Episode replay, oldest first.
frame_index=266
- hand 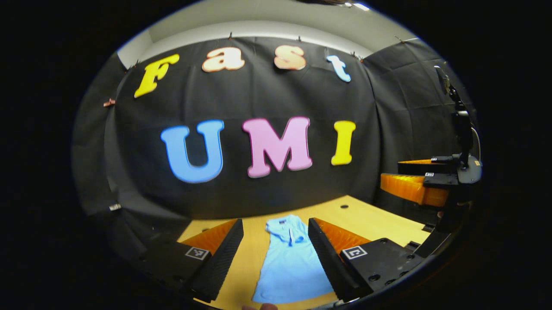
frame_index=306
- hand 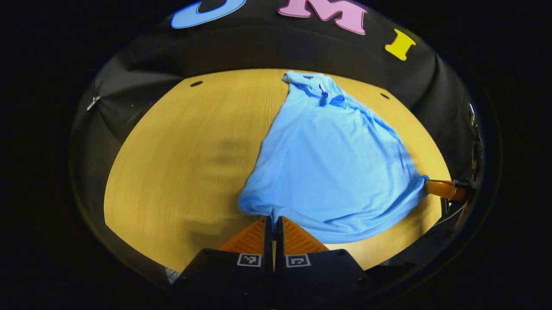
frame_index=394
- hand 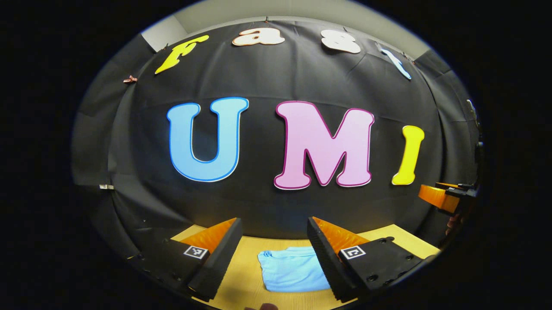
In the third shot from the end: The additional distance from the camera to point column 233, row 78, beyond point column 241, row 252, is 16.6 centimeters.
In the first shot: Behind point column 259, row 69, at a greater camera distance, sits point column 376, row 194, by 23.0 centimeters.
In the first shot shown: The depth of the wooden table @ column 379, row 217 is 51.8 centimeters.
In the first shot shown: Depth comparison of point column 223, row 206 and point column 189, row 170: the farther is point column 223, row 206.
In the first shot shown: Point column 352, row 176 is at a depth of 86.2 centimeters.
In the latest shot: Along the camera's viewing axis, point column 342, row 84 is 40.4 centimeters out.
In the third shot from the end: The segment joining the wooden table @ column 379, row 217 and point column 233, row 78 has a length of 115.7 centimeters.
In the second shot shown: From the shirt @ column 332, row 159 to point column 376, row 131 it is 16.0 centimeters.
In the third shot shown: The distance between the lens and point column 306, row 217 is 45.7 centimeters.
